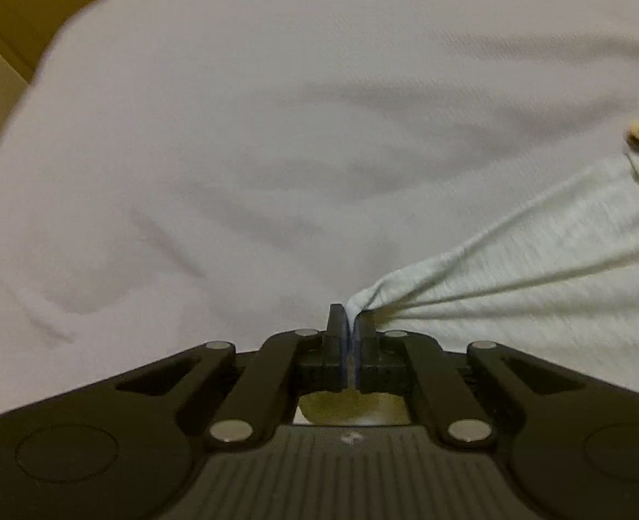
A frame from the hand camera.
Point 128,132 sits thirty-four centimetres from the camera.
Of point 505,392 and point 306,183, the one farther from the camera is point 306,183.
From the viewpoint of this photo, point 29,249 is thirty-five centimetres away.
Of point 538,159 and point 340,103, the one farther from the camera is point 340,103.
